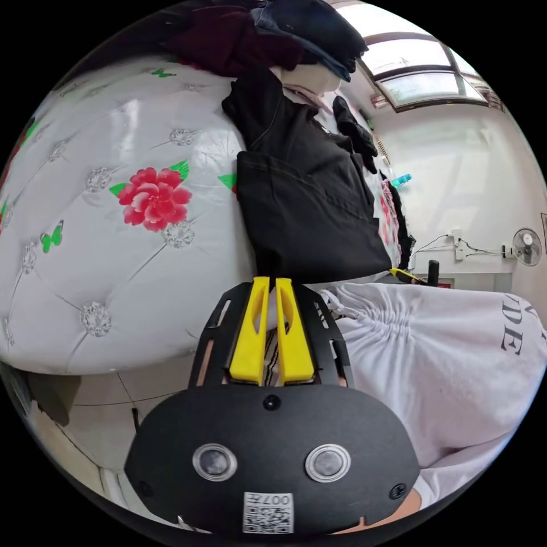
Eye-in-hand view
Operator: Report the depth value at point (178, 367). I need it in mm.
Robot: ~163 mm.
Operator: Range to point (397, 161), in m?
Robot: ~1.352 m.
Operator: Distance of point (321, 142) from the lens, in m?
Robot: ~0.352 m.
